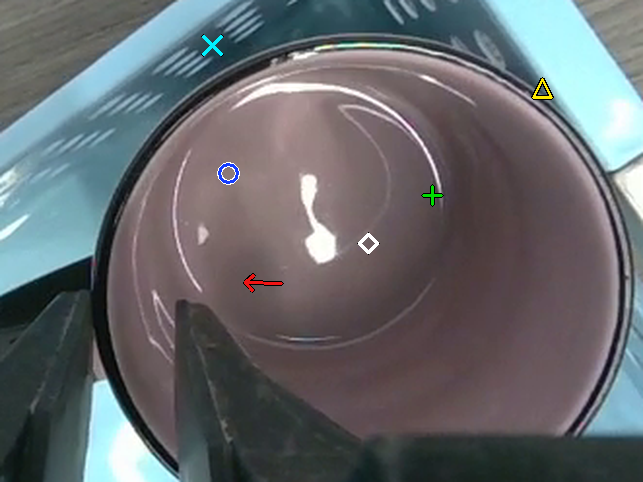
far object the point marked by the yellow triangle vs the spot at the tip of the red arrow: the spot at the tip of the red arrow
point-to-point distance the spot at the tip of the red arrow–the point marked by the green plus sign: 3.9 centimeters
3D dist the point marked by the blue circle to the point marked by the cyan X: 2.4 centimeters
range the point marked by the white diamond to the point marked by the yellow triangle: 4.3 centimeters
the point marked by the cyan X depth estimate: 15.5 centimeters
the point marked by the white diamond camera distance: 16.6 centimeters
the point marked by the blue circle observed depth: 15.7 centimeters
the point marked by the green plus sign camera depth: 16.4 centimeters
